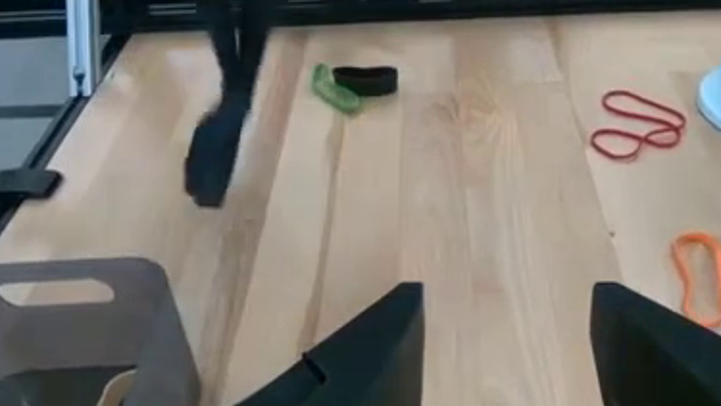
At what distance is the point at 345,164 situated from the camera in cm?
47.5

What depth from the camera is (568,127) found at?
47.6 cm

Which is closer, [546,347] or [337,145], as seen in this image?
[546,347]

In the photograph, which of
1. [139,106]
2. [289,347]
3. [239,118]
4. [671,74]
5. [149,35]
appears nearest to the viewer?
[239,118]

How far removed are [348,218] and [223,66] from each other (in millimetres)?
147

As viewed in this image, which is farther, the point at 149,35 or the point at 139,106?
the point at 149,35

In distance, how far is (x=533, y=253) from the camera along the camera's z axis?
1.275ft

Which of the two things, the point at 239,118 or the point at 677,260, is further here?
the point at 677,260

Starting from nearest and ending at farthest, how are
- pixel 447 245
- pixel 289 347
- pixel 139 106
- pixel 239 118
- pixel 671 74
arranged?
pixel 239 118 < pixel 289 347 < pixel 447 245 < pixel 671 74 < pixel 139 106

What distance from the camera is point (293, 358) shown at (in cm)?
35.8

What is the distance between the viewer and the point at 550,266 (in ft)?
1.244

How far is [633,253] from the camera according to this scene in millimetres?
378

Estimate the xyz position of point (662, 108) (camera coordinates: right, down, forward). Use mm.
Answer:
(246, -77, 478)

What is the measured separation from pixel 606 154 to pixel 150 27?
46.7 cm

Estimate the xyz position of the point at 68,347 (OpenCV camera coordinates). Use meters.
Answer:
(-0.156, 0.078, 0.361)

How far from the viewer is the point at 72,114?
1.855ft

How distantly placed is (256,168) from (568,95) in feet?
0.854

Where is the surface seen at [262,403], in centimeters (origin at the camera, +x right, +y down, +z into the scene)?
(-1.0, 2.0, 6.6)

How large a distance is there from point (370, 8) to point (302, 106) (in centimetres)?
15.4

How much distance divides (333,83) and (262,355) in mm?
269

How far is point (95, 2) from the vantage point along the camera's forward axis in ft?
1.962

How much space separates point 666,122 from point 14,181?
0.498 metres

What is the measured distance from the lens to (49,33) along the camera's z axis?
0.677 metres
